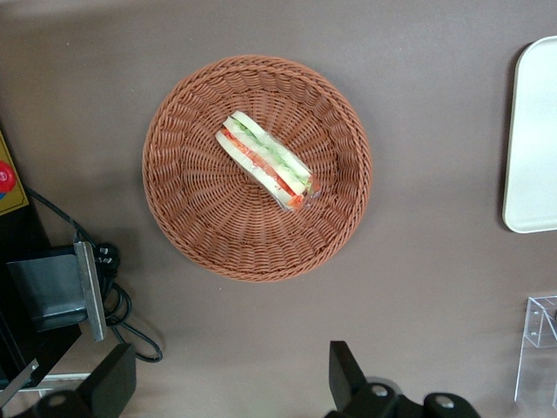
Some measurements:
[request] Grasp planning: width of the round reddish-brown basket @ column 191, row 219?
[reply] 29.0cm
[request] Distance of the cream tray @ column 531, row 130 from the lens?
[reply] 46.1cm
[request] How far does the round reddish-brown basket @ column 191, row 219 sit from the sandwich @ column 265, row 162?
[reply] 16.5cm
